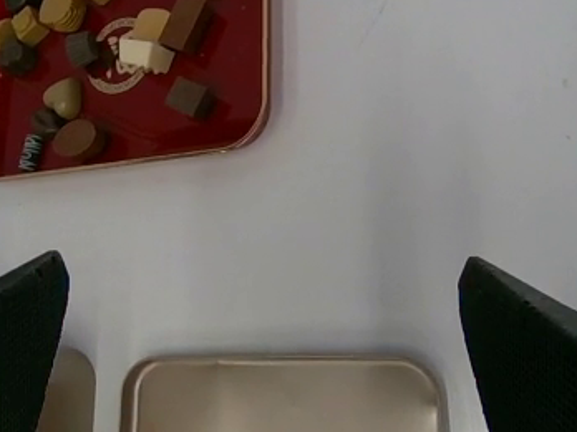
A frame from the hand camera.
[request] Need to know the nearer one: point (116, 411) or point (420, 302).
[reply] Point (420, 302)
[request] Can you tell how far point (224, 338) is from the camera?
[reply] About 37.5cm
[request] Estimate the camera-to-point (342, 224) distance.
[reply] About 36.0cm
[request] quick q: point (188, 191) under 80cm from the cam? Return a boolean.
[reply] True
